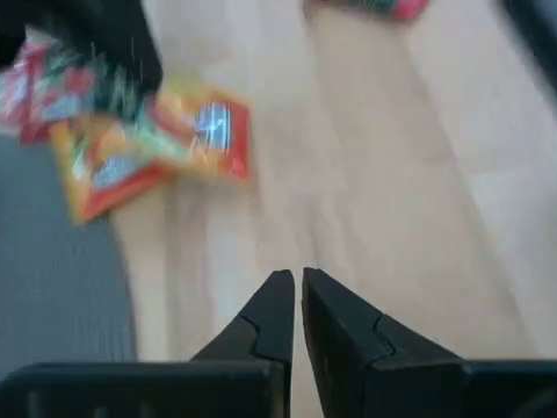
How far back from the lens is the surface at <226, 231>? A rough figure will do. Maybe 0.18 m.
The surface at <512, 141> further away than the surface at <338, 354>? yes
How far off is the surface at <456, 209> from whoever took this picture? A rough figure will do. Depth: 0.16 m.
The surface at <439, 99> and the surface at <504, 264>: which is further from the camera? The more distant is the surface at <439, 99>.
